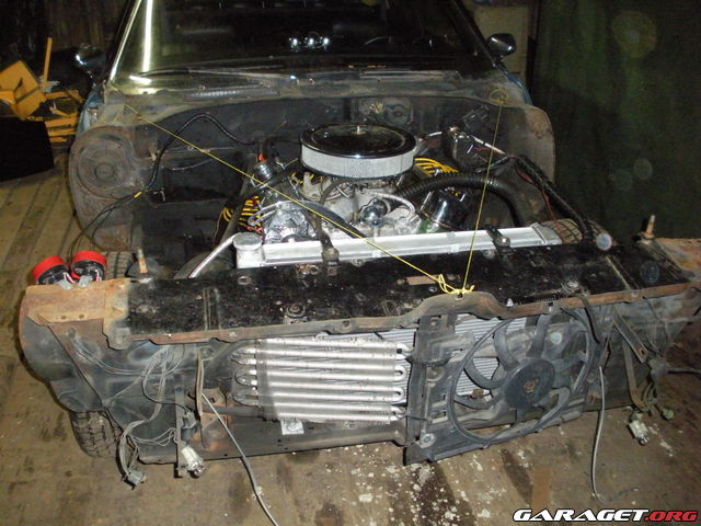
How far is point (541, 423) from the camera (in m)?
1.603
